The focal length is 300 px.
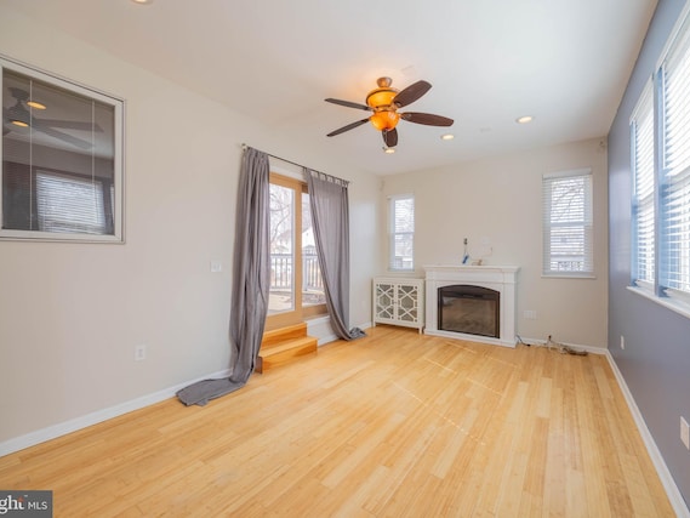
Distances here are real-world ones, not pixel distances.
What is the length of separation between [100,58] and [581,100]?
13.5 feet

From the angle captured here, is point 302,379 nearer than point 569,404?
No

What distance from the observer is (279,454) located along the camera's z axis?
1.88m

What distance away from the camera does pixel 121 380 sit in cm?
241

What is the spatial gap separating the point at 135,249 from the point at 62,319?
653 millimetres

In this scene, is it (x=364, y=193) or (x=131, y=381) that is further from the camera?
(x=364, y=193)

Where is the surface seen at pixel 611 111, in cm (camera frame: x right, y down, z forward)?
(275, -152, 296)

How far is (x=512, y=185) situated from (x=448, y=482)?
394 cm

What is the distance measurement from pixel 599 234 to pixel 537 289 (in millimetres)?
984

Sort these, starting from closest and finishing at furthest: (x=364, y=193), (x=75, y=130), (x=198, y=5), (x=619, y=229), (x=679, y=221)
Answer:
(x=679, y=221)
(x=198, y=5)
(x=75, y=130)
(x=619, y=229)
(x=364, y=193)

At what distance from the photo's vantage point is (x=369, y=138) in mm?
3747

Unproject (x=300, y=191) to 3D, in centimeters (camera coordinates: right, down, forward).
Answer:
(-59, -92, 408)

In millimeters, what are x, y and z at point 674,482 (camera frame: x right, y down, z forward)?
(1658, 1119, 1430)

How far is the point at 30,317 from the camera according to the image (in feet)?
6.69

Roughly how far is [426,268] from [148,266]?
141 inches

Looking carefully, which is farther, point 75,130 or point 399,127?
point 399,127

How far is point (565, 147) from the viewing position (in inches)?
151

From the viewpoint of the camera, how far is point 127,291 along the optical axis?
2.44 metres

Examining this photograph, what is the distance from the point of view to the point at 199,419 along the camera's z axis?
7.60ft

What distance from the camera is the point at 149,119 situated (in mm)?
2557

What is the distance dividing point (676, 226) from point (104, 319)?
3738 mm

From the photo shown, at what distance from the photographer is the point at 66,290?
2.17 meters

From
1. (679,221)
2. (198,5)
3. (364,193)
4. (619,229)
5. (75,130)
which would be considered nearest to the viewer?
(679,221)
